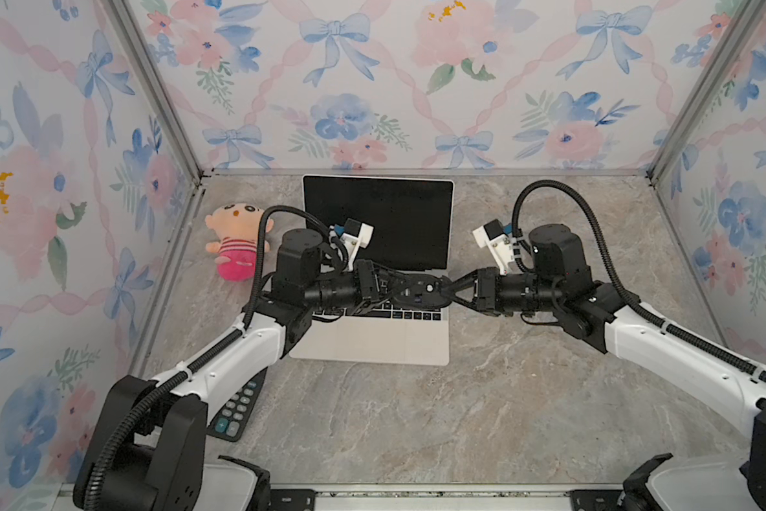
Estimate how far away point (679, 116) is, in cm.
112.1
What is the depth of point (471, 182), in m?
1.21
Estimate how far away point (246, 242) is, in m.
1.01
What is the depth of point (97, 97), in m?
0.88
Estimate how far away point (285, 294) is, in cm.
68.1
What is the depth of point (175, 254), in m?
1.10
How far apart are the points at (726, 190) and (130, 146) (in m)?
1.24
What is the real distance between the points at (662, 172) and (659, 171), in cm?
0.8
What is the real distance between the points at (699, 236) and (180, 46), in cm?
119.8
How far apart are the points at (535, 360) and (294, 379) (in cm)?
45.5
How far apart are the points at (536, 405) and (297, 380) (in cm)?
43.5
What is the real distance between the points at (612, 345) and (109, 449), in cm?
53.3
